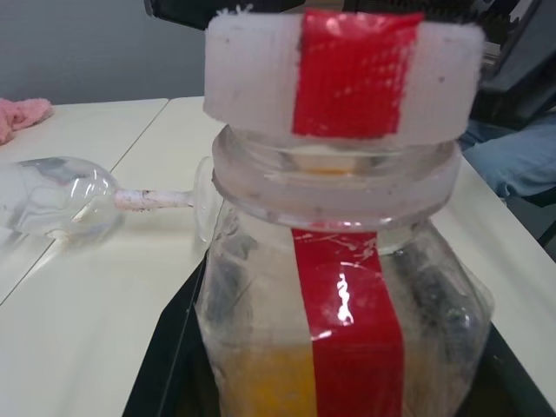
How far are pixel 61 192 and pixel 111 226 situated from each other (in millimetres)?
50

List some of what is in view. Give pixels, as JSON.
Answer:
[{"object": "wine glass", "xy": [61, 195]}]

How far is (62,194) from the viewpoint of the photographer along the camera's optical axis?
0.282 metres

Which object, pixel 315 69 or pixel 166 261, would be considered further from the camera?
pixel 166 261

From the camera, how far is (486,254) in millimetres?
255

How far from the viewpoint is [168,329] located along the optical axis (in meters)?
0.064

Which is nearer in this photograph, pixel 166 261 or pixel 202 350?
pixel 202 350

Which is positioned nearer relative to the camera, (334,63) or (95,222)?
(334,63)

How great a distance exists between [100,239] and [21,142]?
34.3 centimetres

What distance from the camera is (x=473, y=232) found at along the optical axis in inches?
10.85

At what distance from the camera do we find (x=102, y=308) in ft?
0.788

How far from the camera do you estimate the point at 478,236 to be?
10.65 inches

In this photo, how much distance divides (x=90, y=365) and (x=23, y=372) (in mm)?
41

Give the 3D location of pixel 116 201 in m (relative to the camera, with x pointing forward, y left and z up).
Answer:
(0.280, 0.132, 0.006)

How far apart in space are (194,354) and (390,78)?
2.40 inches

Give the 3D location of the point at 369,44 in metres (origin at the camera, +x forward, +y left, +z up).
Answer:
(0.062, -0.016, 0.030)

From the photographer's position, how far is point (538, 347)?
0.194 m

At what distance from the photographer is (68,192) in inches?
11.09
